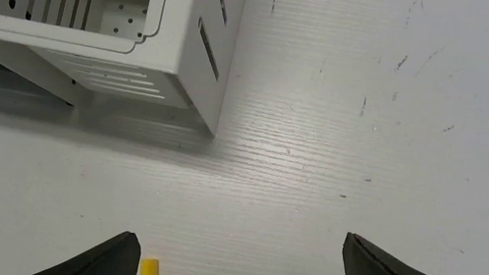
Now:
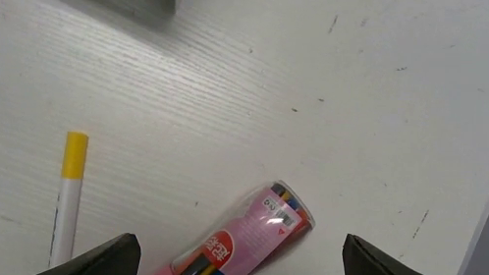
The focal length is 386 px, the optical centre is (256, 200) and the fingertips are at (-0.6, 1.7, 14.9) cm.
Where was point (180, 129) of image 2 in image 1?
[236, 237]
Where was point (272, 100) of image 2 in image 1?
[318, 192]
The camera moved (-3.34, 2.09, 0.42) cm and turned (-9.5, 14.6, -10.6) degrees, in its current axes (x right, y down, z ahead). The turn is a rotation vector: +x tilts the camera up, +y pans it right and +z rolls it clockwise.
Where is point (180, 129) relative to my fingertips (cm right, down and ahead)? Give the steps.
Match in image 1: (236, 237)
Lens distortion: small
With the camera's turn undone = (236, 237) rotated by (9.5, -14.6, 10.6) degrees = (133, 159)
Parallax in x = 133 - 180 = -47 px
Pixels from centre = 133 - 256 = -123 px
Depth = (focal length * move right - pixels from centre * move ahead) / parallax = (386 * (-3.34) - (-123) * 0.42) / (-47) = (-1289.24 - (-51.66)) / (-47) = -1237.58 / (-47) = 26.3 cm
Right of the camera = (x - centre x) * depth / focal length = (180 - 256) * 26.3 / 386 = -5.2 cm
Down from the camera = (y - centre y) * depth / focal length = (129 - 200) * 26.3 / 386 = -4.8 cm
From the fingertips = (right, down, depth) - fingertips = (-5.2, -4.8, 26.3) - (-0.6, 1.7, 14.9) = (-4.6, -6.5, 11.4) cm
Between the fingers? no
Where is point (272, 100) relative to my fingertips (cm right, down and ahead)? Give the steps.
Match in image 1: (318, 192)
Lens distortion: small
With the camera's turn undone = (318, 192) rotated by (9.5, -14.6, 10.6) degrees = (226, 130)
Parallax in x = 226 - 272 = -46 px
Pixels from centre = 226 - 256 = -30 px
Depth = (focal length * move right - pixels from centre * move ahead) / parallax = (386 * (-3.34) - (-30) * 0.42) / (-46) = (-1289.24 - (-12.6)) / (-46) = -1276.64 / (-46) = 27.8 cm
Right of the camera = (x - centre x) * depth / focal length = (272 - 256) * 27.8 / 386 = 1.2 cm
Down from the camera = (y - centre y) * depth / focal length = (100 - 200) * 27.8 / 386 = -7.2 cm
From the fingertips = (right, down, depth) - fingertips = (1.2, -7.2, 27.8) - (-0.6, 1.7, 14.9) = (1.8, -8.9, 12.9) cm
Between the fingers? no
